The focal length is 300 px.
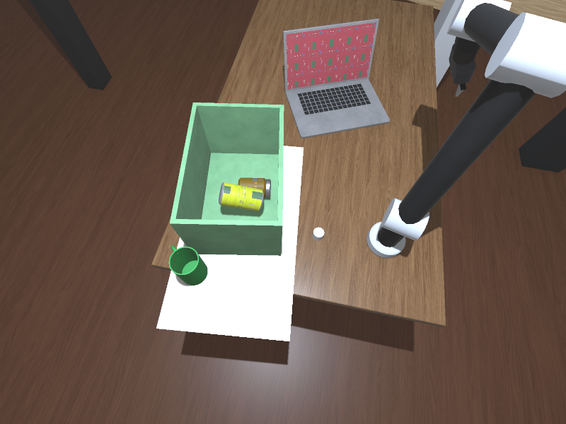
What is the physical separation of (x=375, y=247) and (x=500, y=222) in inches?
48.58

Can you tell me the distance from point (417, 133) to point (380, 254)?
1.710 feet

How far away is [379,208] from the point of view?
97.6 cm

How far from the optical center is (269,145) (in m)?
1.013

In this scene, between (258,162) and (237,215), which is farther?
(258,162)

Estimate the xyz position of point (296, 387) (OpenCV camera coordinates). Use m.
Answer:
(0.056, 0.757, 1.302)

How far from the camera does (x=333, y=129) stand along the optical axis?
1.104 metres

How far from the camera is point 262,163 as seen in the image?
1039mm

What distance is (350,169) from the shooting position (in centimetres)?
104.1

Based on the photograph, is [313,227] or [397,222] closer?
[397,222]

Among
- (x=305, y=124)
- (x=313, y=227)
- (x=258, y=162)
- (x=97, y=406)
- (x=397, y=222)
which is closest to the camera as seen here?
(x=397, y=222)

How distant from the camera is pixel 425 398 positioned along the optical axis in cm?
129.7

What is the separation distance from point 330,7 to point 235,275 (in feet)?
4.473

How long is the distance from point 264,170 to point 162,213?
2.879 ft

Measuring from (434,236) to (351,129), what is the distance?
1.556 feet

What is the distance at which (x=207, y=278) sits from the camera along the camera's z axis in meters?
0.861

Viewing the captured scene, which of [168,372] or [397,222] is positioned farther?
[168,372]

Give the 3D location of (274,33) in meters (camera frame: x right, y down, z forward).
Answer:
(-0.040, -0.803, 1.360)

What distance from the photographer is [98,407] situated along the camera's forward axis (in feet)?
4.110

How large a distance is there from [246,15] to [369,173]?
213.7 centimetres

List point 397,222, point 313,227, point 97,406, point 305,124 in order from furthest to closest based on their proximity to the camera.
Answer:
point 97,406 > point 305,124 > point 313,227 > point 397,222

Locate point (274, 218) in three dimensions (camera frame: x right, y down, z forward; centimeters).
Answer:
(-2.8, 1.9, 94.8)

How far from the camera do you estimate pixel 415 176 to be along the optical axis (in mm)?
1036
